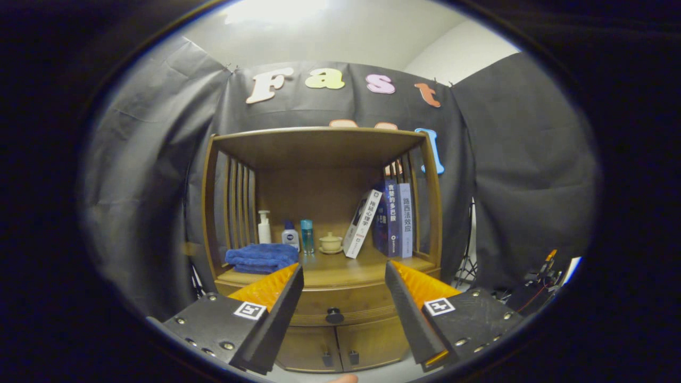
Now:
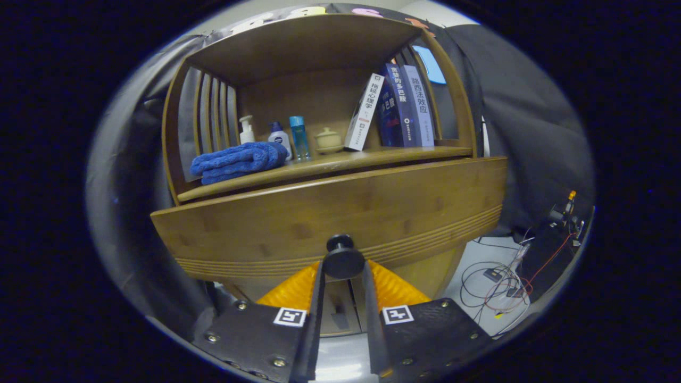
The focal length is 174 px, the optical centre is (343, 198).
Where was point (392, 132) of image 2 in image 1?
[382, 241]
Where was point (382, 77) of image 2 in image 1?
[380, 194]
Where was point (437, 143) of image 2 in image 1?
[414, 254]
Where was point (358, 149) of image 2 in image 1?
[353, 257]
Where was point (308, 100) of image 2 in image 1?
[316, 198]
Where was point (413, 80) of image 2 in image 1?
[405, 200]
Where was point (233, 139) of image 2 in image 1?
[252, 223]
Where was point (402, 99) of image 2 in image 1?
[392, 218]
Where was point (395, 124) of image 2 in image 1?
[384, 237]
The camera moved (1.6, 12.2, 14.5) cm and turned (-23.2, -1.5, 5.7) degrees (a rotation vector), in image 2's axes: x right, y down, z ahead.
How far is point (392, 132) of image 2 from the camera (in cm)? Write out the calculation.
Match in image 1: (382, 241)
Lens distortion: too large to triangulate
Depth by eye ≈ 42.9 cm
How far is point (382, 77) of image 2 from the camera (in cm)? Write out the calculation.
Match in image 1: (380, 194)
Lens distortion: too large to triangulate
Depth by eye ≈ 34.4 cm
